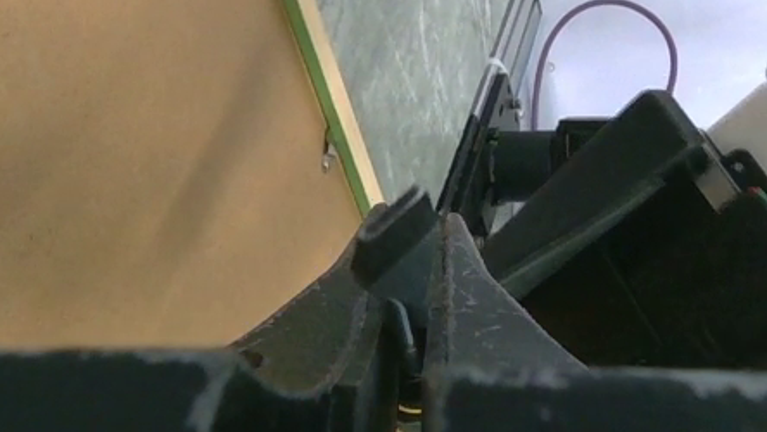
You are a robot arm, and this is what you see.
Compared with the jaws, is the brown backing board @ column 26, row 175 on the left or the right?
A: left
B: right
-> A
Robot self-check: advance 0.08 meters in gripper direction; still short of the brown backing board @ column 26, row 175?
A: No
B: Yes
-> A
